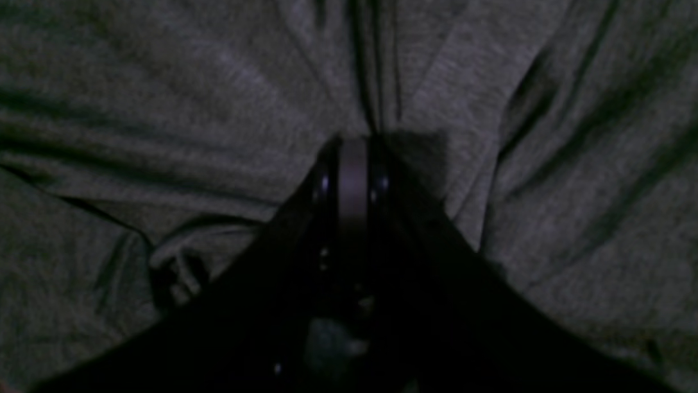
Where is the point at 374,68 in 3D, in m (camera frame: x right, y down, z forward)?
(0.008, -0.039, 0.107)

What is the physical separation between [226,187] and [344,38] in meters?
0.07

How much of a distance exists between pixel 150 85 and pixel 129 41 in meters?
0.02

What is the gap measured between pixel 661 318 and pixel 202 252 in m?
0.16

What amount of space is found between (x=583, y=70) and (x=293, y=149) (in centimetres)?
8.8

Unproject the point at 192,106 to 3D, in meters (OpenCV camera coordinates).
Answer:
(-0.053, -0.030, 0.121)

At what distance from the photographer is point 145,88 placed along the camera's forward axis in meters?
0.12

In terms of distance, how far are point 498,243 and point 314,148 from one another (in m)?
0.07

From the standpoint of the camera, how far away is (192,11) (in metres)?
0.12

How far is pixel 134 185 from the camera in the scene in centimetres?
13.1

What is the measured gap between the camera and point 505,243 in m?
0.11

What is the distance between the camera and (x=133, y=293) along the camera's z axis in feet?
0.46

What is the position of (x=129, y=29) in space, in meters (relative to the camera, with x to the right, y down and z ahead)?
(-0.073, -0.056, 0.119)

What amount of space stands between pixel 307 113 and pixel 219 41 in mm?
37

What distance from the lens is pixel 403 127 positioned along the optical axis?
0.350 feet

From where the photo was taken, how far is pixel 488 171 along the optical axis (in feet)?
0.34

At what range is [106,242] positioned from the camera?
14.0 centimetres

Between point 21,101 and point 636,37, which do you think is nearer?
point 636,37

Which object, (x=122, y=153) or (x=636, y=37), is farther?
(x=122, y=153)

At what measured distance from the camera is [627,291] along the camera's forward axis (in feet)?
0.35
